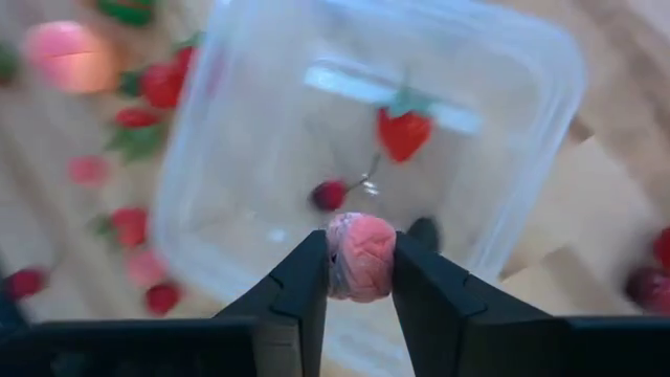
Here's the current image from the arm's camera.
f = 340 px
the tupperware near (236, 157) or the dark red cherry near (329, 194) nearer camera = The dark red cherry.
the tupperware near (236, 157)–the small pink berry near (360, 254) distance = 193mm.
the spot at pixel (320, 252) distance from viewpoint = 87mm.
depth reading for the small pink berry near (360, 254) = 87mm.
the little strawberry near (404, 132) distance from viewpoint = 202mm.
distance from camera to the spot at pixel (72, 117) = 293mm.
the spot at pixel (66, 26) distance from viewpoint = 246mm.
